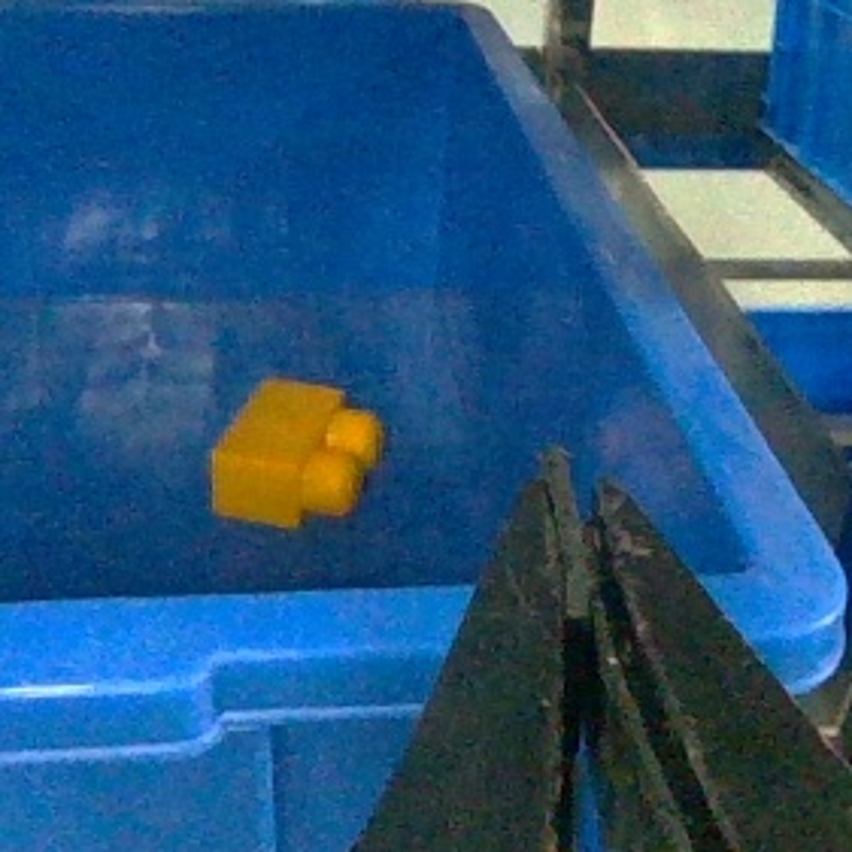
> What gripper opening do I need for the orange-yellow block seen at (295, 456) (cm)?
Close to 6.3 cm.
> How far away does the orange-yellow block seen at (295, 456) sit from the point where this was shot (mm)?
Looks like 498 mm.
